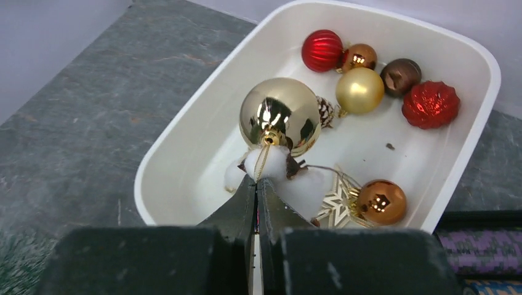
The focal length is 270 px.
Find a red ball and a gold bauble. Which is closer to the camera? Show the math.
Red ball: at (321, 51), depth ≈ 35.5 cm
Gold bauble: at (279, 118), depth ≈ 16.0 cm
Depths: 16.0 < 35.5
Closer: gold bauble
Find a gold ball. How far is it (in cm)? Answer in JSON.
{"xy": [381, 201], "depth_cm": 26.4}
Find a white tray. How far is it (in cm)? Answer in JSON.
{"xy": [180, 193], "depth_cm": 33.9}
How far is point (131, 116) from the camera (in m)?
0.445
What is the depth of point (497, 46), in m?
0.277
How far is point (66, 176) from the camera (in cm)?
41.9
